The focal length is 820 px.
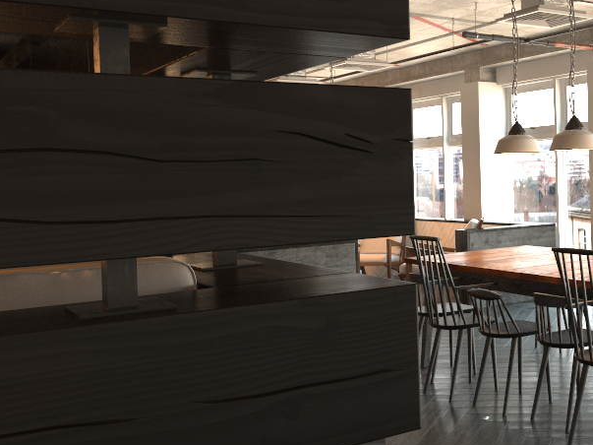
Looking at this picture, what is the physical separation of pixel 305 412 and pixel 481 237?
23.5 feet

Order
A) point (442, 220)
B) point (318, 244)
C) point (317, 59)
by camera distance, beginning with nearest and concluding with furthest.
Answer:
point (317, 59), point (318, 244), point (442, 220)

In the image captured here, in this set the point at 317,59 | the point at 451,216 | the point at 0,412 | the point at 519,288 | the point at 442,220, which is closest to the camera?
the point at 0,412

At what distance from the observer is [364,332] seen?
5.32 ft

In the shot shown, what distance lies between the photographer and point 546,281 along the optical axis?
474cm

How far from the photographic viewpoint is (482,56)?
10946 millimetres

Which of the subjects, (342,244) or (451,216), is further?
(451,216)

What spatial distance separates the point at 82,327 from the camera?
1454 mm

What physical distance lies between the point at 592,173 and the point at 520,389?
14.4ft

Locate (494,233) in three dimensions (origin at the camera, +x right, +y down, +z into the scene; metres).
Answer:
(1.99, 0.14, 8.58)

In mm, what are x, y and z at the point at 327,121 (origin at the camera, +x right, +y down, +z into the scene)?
(55, -185, 1580)

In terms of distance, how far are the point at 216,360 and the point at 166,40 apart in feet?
2.04

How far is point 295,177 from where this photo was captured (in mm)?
1562

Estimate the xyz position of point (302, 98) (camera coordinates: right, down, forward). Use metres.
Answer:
(0.01, -0.22, 1.56)

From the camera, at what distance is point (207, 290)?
5.83ft

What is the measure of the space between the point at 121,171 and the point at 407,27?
22.6 inches

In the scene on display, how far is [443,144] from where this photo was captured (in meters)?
12.7

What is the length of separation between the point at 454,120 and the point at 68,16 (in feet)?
37.5

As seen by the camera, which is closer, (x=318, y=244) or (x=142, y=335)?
(x=142, y=335)

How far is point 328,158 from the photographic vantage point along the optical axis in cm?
158

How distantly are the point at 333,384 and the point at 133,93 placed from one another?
0.61 meters

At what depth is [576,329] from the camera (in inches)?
160
